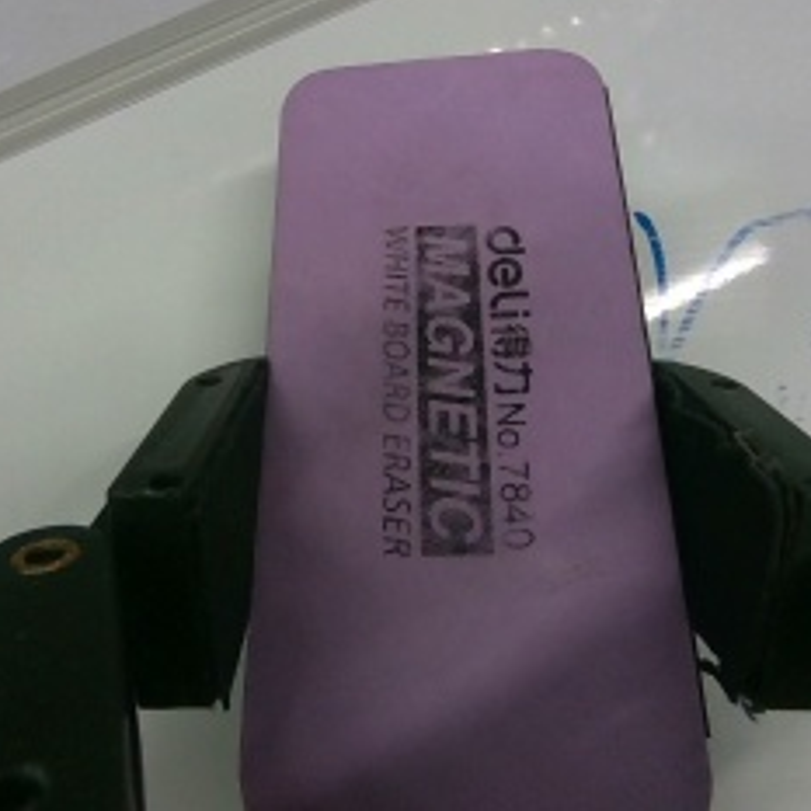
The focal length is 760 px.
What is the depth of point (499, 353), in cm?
8.9
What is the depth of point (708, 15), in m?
0.153
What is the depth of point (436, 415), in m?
0.087
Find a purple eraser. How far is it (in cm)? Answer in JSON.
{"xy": [475, 680], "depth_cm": 7.7}
